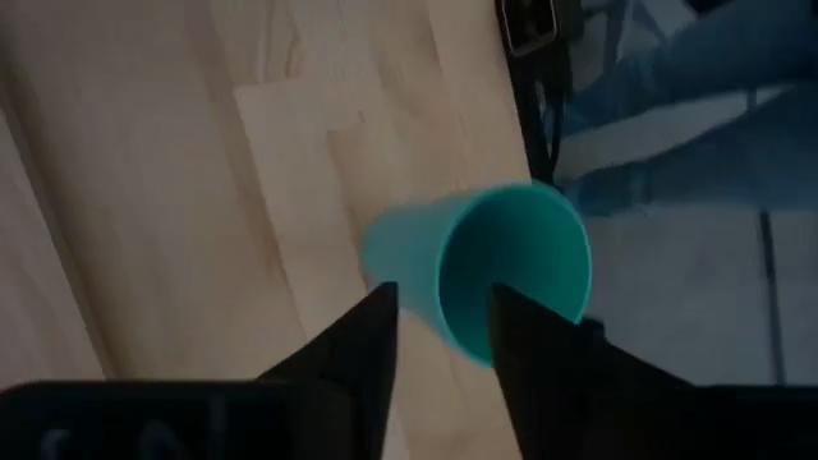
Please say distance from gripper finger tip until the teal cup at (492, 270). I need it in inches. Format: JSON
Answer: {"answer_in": 5.1}
